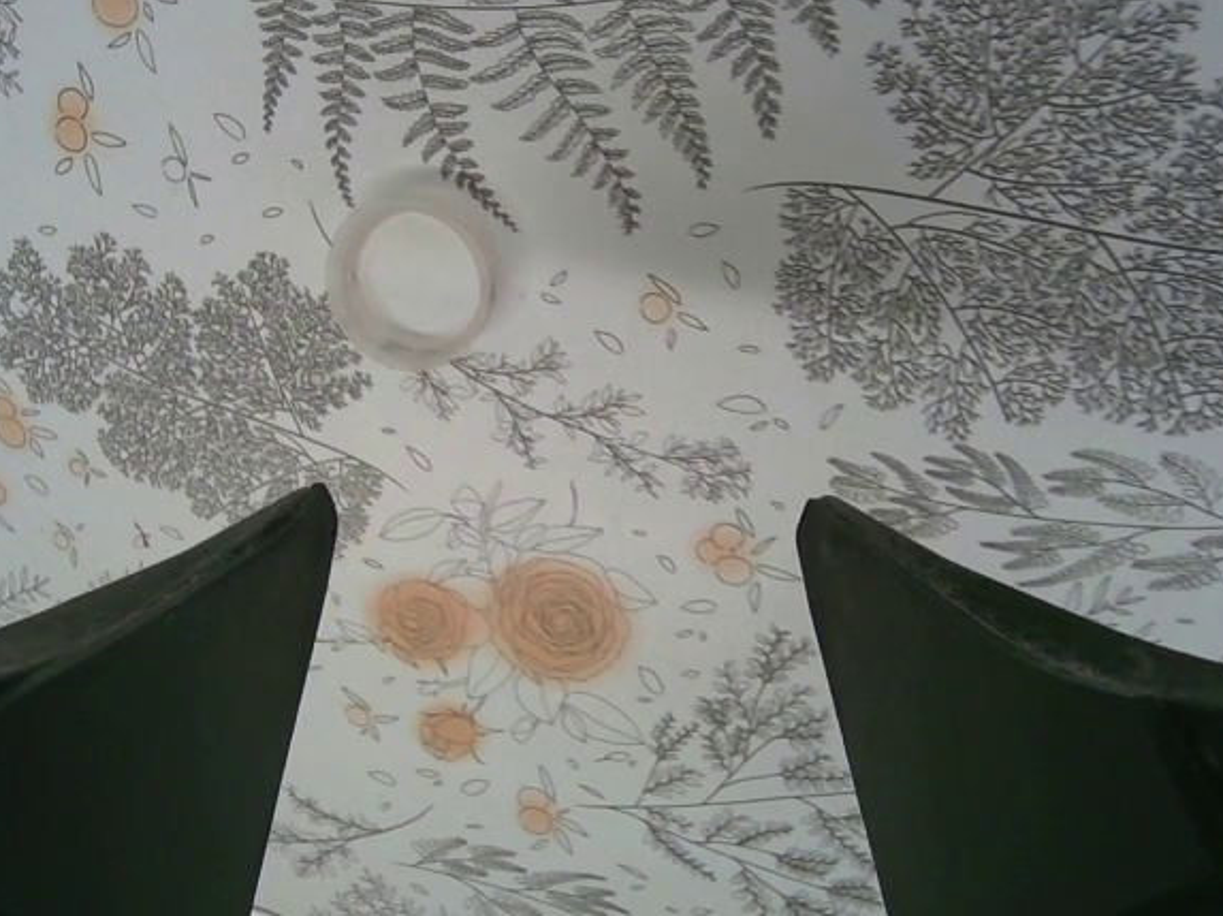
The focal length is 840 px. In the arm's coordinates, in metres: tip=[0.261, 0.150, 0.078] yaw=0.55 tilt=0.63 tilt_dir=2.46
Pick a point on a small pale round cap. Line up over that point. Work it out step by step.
Small pale round cap: pixel (413, 276)
Where the gripper would land: (631, 405)
Error right in the image ≈ -0.057 m
Error up in the image ≈ 0.031 m
Image right, in the arm's axes = (cos(yaw), sin(yaw)) = (cos(0.55), sin(0.55)) = (0.853, 0.523)
Image up, in the arm's axes = (-sin(yaw), cos(yaw)) = (-0.523, 0.853)
Move = error right × image right + error up × image up = -0.057 × (0.853, 0.523) + 0.031 × (-0.523, 0.853) = (-0.065, -0.003) m
New position = tip + move = (0.261, 0.150) + (-0.065, -0.003) = (0.196, 0.147) m
Distance to move = √((-0.065)² + (-0.003)²) = 0.065 m
Lined up before moving (within 0.02 m)? 0.065 ≥ 0.02, so no
